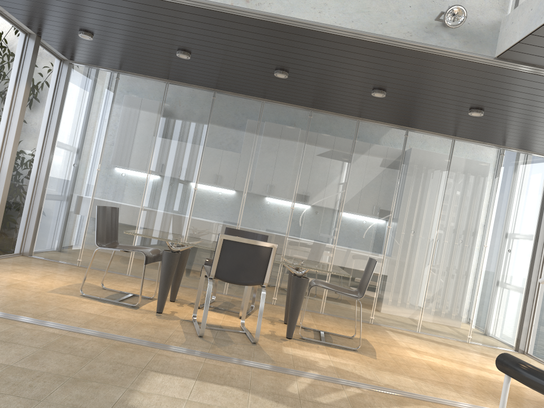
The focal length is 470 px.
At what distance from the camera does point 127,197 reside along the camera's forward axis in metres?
6.37

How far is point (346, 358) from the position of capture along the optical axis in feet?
14.3

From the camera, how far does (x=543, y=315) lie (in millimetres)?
6139

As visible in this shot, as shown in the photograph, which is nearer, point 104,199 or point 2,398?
point 2,398

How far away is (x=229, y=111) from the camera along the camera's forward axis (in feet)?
21.0

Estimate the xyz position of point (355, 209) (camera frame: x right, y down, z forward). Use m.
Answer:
(1.13, 0.08, 6.39)

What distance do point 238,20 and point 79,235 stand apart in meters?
3.85

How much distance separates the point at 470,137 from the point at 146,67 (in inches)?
169

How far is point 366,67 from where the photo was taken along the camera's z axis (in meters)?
4.41

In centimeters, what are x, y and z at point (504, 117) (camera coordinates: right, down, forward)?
(251, -94, 509)

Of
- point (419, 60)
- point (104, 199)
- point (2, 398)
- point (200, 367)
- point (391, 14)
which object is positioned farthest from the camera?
point (104, 199)

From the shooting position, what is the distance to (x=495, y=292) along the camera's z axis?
6.36 m

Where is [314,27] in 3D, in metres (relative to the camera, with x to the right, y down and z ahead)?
(0.34, -1.39, 3.72)

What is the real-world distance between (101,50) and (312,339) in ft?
13.4

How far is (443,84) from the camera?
14.7 feet

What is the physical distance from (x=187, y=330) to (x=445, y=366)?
8.61ft

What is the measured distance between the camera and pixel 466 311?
633 cm

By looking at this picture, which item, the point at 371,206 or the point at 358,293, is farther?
the point at 371,206

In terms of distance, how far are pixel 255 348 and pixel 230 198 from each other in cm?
268

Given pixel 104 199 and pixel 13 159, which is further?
pixel 104 199

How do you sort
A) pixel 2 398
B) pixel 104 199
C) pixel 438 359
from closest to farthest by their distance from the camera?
pixel 2 398, pixel 438 359, pixel 104 199

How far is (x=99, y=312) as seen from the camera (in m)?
4.28

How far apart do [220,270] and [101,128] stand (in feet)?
10.8
